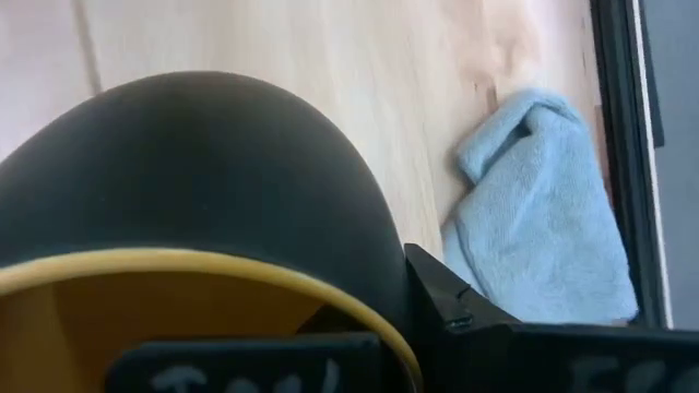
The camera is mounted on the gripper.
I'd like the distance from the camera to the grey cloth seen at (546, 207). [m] 0.293 m.
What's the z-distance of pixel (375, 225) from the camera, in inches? 3.1 in.
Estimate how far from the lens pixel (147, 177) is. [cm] 5.9 cm.
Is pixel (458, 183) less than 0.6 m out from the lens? Yes.
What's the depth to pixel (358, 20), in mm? 260 mm.
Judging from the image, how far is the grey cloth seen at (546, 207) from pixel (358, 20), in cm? 21.3 cm.
